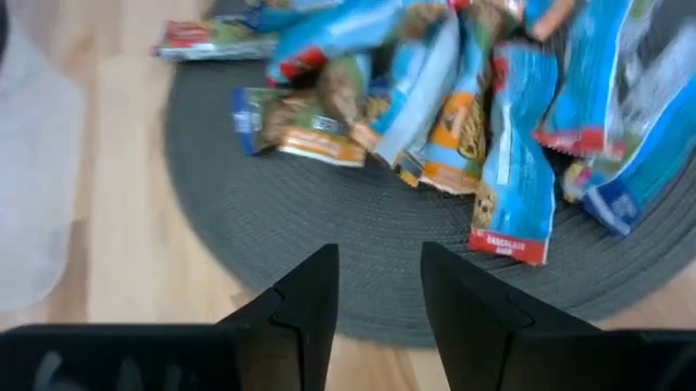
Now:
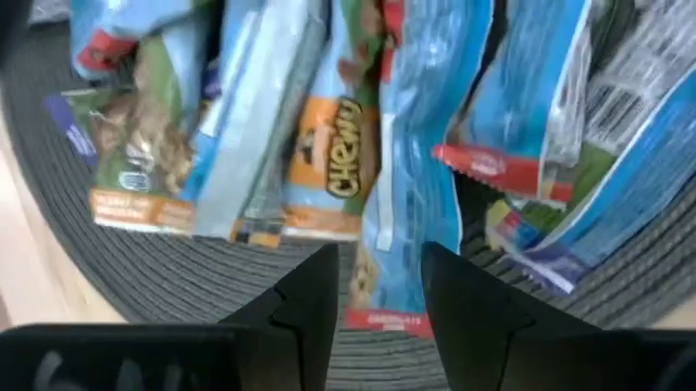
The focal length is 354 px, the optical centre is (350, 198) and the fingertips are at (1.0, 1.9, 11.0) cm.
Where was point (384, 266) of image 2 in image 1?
[503, 196]
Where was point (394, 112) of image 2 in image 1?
[506, 107]
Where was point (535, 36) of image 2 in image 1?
[590, 72]
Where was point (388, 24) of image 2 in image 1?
[500, 65]
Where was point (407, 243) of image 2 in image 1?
[520, 180]
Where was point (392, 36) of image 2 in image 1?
[500, 73]
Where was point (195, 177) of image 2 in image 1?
[382, 123]
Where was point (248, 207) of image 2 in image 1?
[410, 147]
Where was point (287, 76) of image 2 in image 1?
[443, 80]
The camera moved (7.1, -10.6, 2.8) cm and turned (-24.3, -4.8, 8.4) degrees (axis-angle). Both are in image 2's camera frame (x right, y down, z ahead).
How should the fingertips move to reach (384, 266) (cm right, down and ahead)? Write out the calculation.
In image 1: (503, 196)
Lens distortion: small
Corrected for the turn = (503, 196) rotated by (24.3, 4.8, -8.4) degrees = (546, 2)
Parallax in y = 2 − 266 = -264 px
Pixels from centre = 2 − 198 = -196 px
Depth = (focal length × move down − pixels from centre × move ahead) ÷ parallax = (354 × (-10.6) − (-196) × 2.8) ÷ (-264) = (-3752.4 − (-548.8)) ÷ (-264) = -3203.6 ÷ (-264) = 12.1 cm
Right of the camera = (x − centre x) × depth ÷ focal length = (384 − 350) × 12.1 ÷ 354 = 1.2 cm
Down from the camera = (y − centre y) × depth ÷ focal length = (266 − 198) × 12.1 ÷ 354 = 2.3 cm
Offset = (right, down, depth) − fingertips = (1.2, 2.3, 12.1) − (1.0, 1.9, 11.0) = (0.2, 0.4, 1.1) cm
Between the fingers? maybe
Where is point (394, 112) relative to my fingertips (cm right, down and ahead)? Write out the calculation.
In image 1: (506, 107)
Lens distortion: small
Corrected for the turn = (506, 107) rotated by (24.3, 4.8, -8.4) degrees = (558, -131)
Parallax in y = -131 − 112 = -243 px
Pixels from centre = -131 − 198 = -329 px
Depth = (focal length × move down − pixels from centre × move ahead) ÷ parallax = (354 × (-10.6) − (-329) × 2.8) ÷ (-243) = (-3752.4 − (-921.2)) ÷ (-243) = -2831.2 ÷ (-243) = 11.7 cm
Right of the camera = (x − centre x) × depth ÷ focal length = (394 − 350) × 11.7 ÷ 354 = 1.5 cm
Down from the camera = (y − centre y) × depth ÷ focal length = (112 − 198) × 11.7 ÷ 354 = -2.8 cm
Offset = (right, down, depth) − fingertips = (1.5, -2.8, 11.7) − (1.0, 1.9, 11.0) = (0.5, -4.7, 0.7) cm
Between the fingers? no
